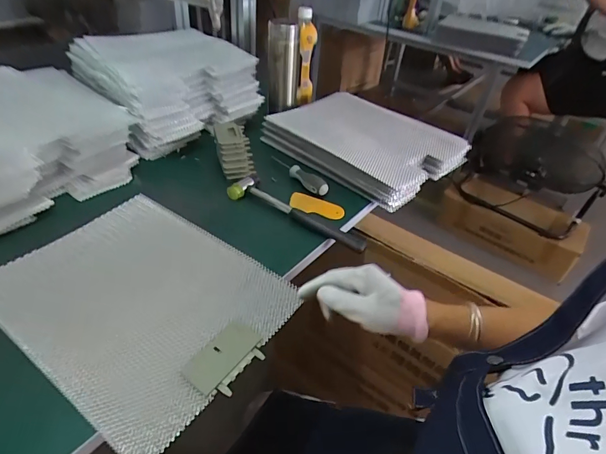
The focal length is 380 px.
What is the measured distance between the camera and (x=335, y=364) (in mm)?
903

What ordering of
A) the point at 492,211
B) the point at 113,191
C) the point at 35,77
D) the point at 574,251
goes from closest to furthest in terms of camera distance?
the point at 113,191 → the point at 35,77 → the point at 574,251 → the point at 492,211

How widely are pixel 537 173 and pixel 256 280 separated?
1341 mm

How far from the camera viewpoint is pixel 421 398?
39.3 cm

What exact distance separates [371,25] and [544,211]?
118.9 cm

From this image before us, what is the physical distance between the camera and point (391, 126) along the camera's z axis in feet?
2.932

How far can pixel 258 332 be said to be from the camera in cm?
43.9

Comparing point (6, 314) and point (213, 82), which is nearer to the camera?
point (6, 314)

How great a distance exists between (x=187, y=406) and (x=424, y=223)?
150.6cm

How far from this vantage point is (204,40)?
780 mm

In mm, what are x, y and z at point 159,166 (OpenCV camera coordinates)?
(-263, -111, 696)

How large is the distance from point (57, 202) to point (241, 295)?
342 mm

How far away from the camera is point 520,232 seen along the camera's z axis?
1.614 m

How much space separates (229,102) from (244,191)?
23.9cm

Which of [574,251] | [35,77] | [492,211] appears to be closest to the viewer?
[35,77]

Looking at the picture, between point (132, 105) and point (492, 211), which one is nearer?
point (132, 105)

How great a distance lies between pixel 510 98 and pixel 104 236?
180.7 cm

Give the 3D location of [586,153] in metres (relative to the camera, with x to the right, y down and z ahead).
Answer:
(1.312, -0.340, 1.758)

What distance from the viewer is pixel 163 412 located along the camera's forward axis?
0.363 m

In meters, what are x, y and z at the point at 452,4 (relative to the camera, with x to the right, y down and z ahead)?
(0.659, -0.981, 1.670)

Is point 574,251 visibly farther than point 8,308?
Yes

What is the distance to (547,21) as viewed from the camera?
1.875 m

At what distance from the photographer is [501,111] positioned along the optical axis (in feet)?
5.686
